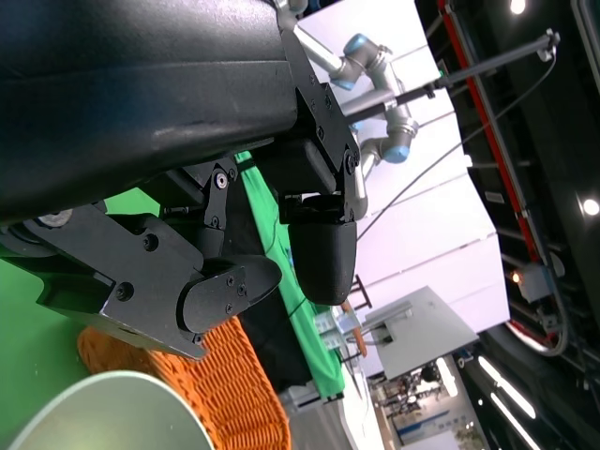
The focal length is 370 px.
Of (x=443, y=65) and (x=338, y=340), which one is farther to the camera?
(x=443, y=65)

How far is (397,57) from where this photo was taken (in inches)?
69.85

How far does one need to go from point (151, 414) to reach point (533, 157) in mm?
3967

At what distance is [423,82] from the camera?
1824mm

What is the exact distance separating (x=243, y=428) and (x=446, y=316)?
3.900 feet

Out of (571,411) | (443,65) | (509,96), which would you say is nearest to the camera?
(509,96)

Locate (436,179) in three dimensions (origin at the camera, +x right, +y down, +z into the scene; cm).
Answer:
(70.0, -24.8, 197.8)

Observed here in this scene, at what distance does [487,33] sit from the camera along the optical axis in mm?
3040

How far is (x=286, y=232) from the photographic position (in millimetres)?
1142

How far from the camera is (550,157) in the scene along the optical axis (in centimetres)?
311.8

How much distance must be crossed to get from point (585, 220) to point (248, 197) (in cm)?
338.3

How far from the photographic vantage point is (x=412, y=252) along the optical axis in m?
2.077

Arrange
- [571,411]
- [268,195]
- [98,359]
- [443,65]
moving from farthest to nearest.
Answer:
[571,411] → [443,65] → [268,195] → [98,359]

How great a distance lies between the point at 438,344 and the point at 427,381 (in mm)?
3691

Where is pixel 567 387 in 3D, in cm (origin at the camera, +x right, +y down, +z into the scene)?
(330.2, 205.2, 458.4)

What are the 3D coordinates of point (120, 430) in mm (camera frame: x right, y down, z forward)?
(-142, 157, 277)

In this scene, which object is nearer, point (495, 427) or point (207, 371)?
point (207, 371)

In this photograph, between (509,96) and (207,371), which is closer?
(207,371)

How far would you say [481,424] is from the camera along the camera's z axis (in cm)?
487.3

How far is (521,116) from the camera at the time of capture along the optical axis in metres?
3.281

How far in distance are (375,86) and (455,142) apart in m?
0.584

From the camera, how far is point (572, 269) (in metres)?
3.869

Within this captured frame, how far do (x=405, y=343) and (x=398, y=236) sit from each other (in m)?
0.737
